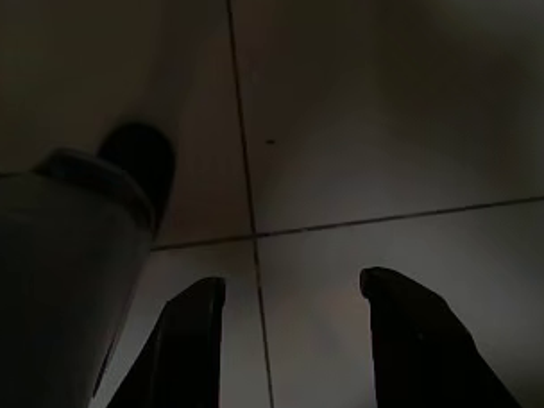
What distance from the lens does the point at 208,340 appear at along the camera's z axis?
0.087m

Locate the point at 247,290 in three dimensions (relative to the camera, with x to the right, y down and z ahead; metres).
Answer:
(-0.023, 0.078, 0.656)

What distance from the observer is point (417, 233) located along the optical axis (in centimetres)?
67.2

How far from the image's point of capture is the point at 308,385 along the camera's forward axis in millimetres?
682

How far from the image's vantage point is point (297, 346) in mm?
673

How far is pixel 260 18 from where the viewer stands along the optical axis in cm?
61.7

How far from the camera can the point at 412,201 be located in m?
0.666

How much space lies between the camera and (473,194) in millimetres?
677

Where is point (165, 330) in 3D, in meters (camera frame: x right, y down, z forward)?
(-0.014, 0.016, 0.093)

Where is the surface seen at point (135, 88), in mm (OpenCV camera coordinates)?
(-120, -101, 621)

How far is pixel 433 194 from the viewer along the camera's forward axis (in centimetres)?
66.9

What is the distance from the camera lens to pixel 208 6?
0.616 metres
